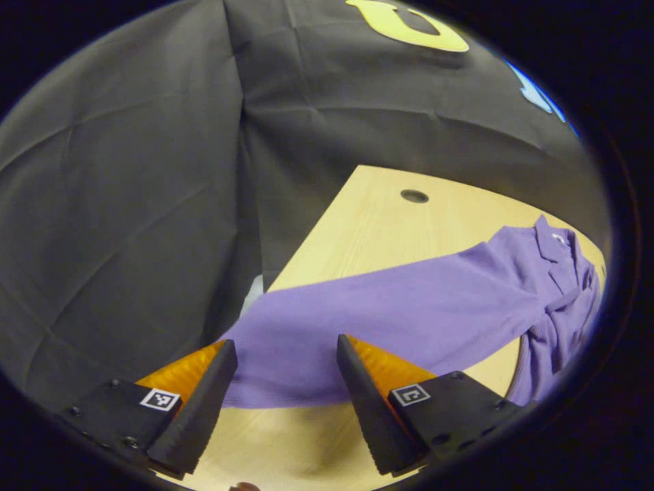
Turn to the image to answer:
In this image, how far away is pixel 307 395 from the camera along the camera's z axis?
0.400 ft

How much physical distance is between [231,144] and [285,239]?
1.624ft

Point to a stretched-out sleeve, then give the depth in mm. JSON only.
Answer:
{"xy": [393, 307], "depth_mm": 195}

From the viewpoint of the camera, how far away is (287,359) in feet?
0.48

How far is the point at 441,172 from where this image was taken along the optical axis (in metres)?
0.52

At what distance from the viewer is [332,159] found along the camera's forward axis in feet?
2.09

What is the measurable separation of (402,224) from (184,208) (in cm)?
53.6

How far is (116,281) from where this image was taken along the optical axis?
0.32 metres

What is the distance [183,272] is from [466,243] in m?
0.68

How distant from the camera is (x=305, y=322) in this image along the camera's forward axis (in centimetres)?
17.4

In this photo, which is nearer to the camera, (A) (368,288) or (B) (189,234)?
(A) (368,288)

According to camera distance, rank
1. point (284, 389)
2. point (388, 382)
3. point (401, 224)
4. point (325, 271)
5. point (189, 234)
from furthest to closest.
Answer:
point (189, 234), point (401, 224), point (325, 271), point (284, 389), point (388, 382)

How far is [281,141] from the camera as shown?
2.140 ft

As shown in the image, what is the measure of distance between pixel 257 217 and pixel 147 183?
501 millimetres

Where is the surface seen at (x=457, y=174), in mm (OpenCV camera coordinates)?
(372, -217, 497)

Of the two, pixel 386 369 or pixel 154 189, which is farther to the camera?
pixel 154 189

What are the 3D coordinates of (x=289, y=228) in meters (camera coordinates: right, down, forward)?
(-0.151, -0.082, 0.881)

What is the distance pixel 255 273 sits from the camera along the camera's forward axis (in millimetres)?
912
